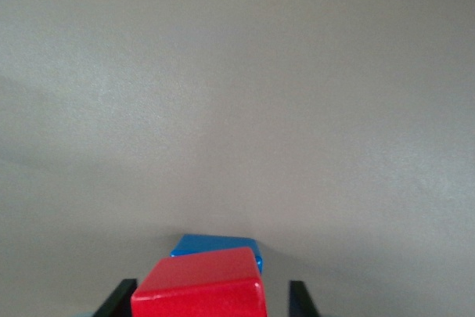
Q: fingertip offset to the blue block located at (192, 243) in gripper frame? A rough figure will do. Reply in plain English.
Estimate: 2 centimeters left, 2 centimeters up and 3 centimeters forward.
Do you know how far the fingertips are from the red block located at (198, 306)? A rough figure will do. Reply in plain English.
5 centimeters.
